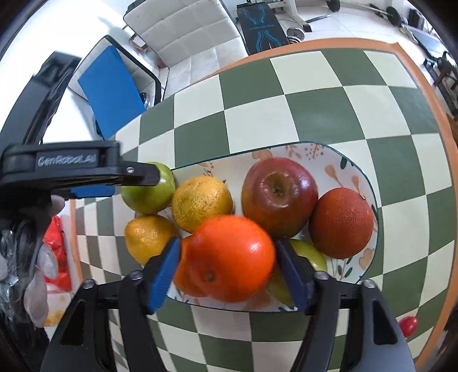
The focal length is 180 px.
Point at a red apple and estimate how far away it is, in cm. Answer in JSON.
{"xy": [279, 190], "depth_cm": 11.4}
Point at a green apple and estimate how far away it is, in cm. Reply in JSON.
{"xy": [143, 199], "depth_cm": 16.0}
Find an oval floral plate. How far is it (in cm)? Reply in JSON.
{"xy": [331, 169], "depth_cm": 14.0}
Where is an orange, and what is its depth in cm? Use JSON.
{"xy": [229, 255], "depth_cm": 9.3}
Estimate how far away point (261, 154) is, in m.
0.161
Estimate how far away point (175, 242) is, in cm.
10.7
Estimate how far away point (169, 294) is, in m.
0.184
